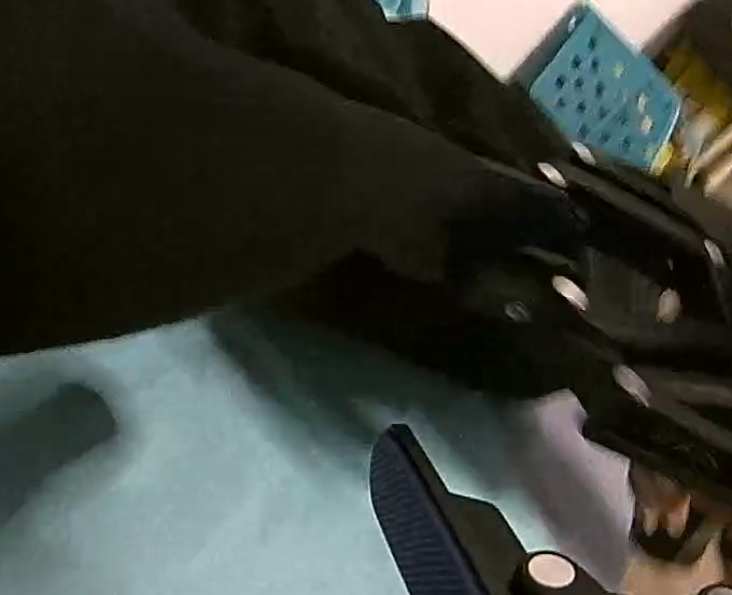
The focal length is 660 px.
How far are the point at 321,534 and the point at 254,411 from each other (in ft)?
0.140

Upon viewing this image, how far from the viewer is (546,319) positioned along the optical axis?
0.171m

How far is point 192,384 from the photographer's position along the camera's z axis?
180 millimetres

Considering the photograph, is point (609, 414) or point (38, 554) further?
point (609, 414)

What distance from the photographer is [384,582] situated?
0.646 feet

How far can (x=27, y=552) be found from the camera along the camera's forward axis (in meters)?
0.120

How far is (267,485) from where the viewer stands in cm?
18.2

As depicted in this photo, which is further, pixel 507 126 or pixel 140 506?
pixel 507 126

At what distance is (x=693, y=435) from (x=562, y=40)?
0.883 metres

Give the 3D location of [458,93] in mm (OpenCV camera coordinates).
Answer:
(49, -99, 314)

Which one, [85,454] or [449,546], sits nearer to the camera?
[449,546]

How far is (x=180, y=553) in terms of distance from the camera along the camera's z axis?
149 mm

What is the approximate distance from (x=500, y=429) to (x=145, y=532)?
0.187 m

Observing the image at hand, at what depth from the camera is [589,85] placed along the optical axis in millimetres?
888

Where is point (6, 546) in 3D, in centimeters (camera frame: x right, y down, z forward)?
(-7.3, 5.5, 11.8)

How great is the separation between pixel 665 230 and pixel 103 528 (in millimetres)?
187

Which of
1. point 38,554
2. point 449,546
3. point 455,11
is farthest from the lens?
point 455,11

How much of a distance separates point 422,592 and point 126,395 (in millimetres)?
99

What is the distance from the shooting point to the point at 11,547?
0.118 m

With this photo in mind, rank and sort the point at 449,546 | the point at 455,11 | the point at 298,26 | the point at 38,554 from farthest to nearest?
the point at 455,11 > the point at 298,26 > the point at 38,554 > the point at 449,546

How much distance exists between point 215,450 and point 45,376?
0.169 feet

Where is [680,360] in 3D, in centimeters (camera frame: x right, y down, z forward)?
(8.9, 1.8, 16.7)

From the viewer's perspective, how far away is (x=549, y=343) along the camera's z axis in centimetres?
17.1
